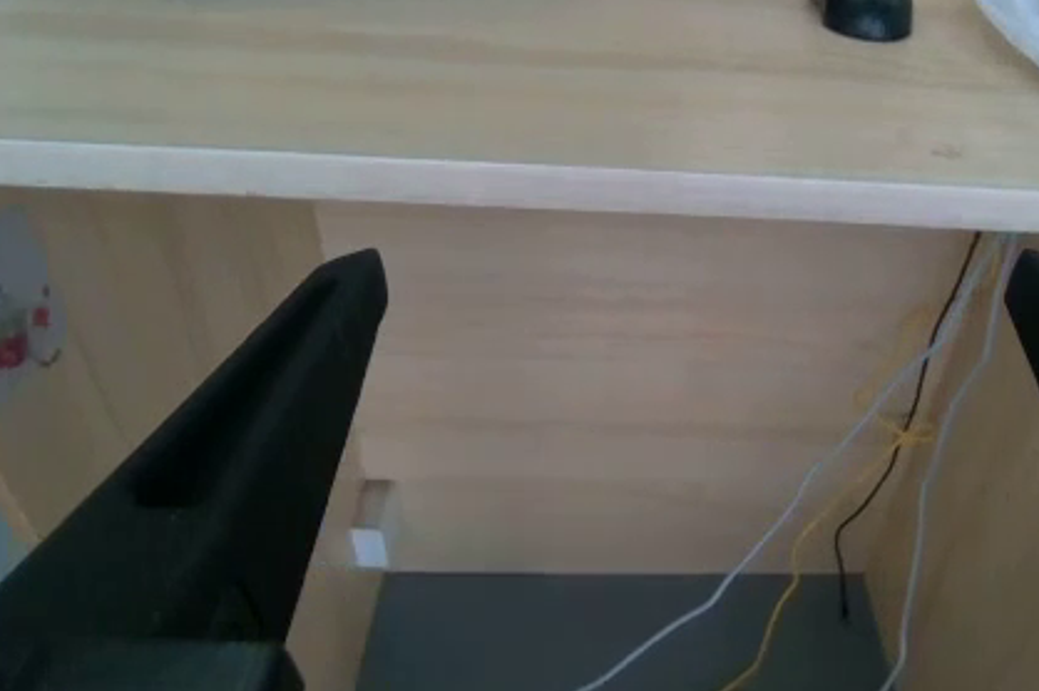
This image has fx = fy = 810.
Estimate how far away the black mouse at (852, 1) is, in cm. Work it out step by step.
Real span ~ 5.4 cm
Edges: (814, 1), (910, 1)
Span in the image = 910 - 814 = 96 px
Depth = focal length * real span / span in the image = 810 * 5.4 / 96 = 45.6 cm
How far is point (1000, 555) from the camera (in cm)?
88.6
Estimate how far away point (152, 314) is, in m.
0.551
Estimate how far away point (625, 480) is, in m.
1.132
